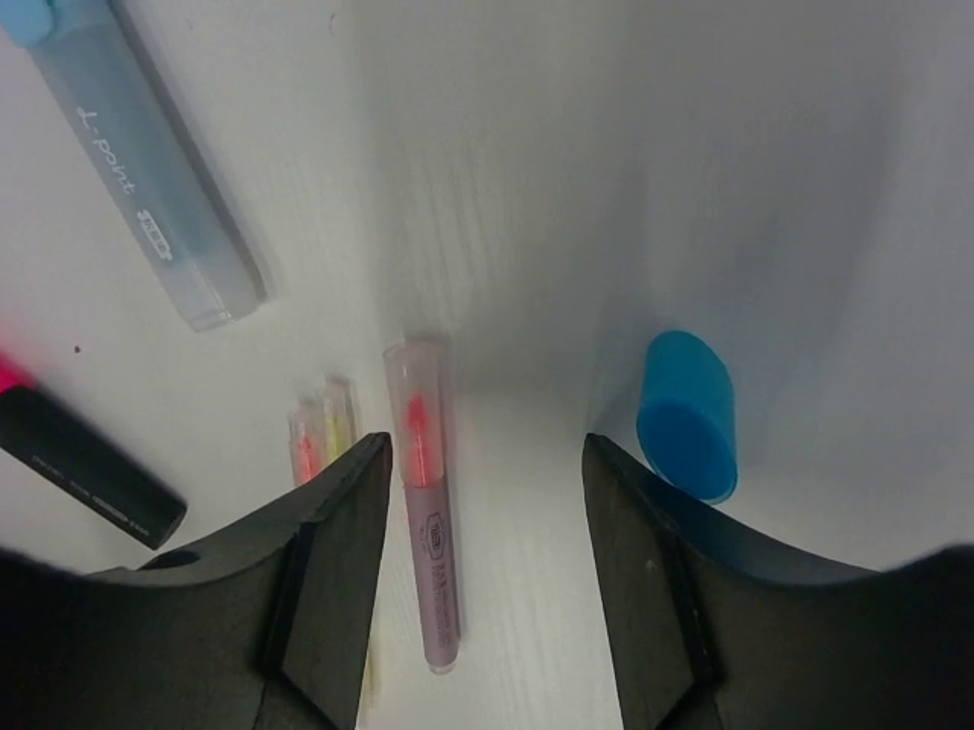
Operator: In the left-right direction, how far is the pen @ column 411, row 364 from the fingers?
Robot: 1.9 cm to the left
Operator: how far is the hand from the stubby blue plastic cap @ column 685, row 422 at the finger tips
(A) 11.7 cm (B) 25.7 cm (C) 5.3 cm
Robot: C
Operator: Along the gripper's pointing direction, would the pen @ column 411, row 364 lie beyond a 3 cm advance?
(A) Yes (B) No
Robot: B
